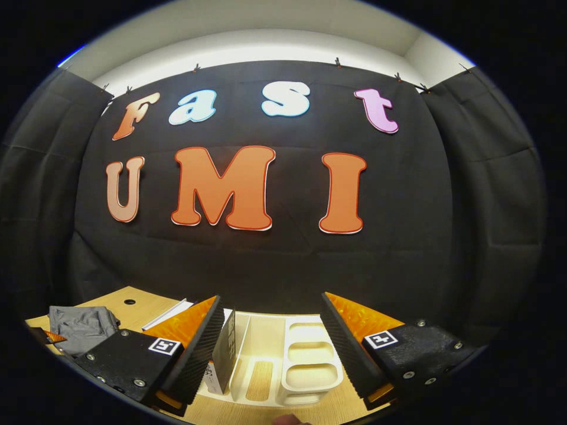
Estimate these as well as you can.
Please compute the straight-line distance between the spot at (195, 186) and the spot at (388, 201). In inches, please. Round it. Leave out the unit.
27

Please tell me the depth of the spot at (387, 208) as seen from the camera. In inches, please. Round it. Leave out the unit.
24

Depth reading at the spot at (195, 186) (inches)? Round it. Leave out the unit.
23

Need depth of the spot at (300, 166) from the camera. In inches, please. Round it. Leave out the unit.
23

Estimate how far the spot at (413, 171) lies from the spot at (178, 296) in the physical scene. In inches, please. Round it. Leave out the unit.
45

